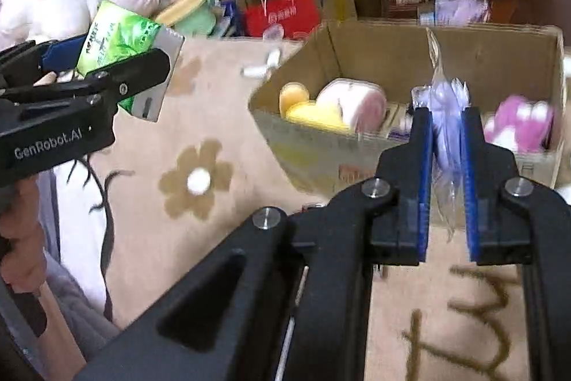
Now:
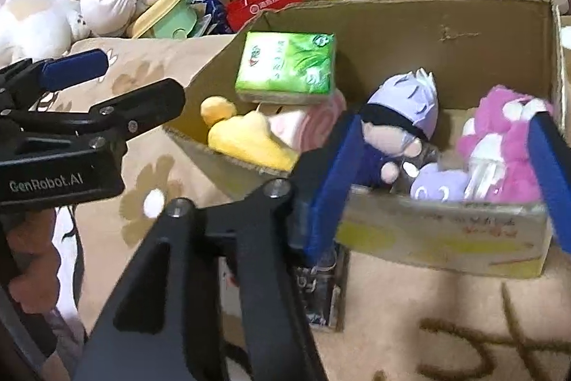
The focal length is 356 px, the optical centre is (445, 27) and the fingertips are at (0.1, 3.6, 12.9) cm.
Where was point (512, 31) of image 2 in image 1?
[527, 57]
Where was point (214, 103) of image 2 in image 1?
[291, 90]
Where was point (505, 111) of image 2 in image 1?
[518, 114]
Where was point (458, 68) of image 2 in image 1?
[482, 81]
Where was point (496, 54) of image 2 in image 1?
[512, 72]
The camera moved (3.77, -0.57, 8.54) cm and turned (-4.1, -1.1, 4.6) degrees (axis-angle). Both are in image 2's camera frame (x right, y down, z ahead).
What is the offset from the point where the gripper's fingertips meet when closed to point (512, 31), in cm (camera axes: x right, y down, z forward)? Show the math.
Match in image 1: (527, 57)
Lens distortion: too large to triangulate
Estimated depth: about 23.8 cm
Right of the camera = (x - centre x) * depth / focal length = (512 - 445) * 23.8 / 356 = 4.5 cm
Down from the camera = (y - centre y) * depth / focal length = (31 - 27) * 23.8 / 356 = 0.3 cm
Offset = (right, down, depth) - fingertips = (4.5, 0.3, 23.8) - (0.1, 3.6, 12.9) = (4.4, -3.3, 10.9) cm
Would the fingertips close on that exact spot? no
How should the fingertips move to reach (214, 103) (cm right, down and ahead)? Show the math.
Match in image 1: (291, 90)
Lens distortion: too large to triangulate
Estimated depth: about 19.7 cm
Right of the camera: about -15.4 cm
Down from the camera: about 5.1 cm
Offset = (right, down, depth) - fingertips = (-15.4, 5.1, 19.7) - (0.1, 3.6, 12.9) = (-15.5, 1.5, 6.8) cm
Would the fingertips close on that exact spot? no
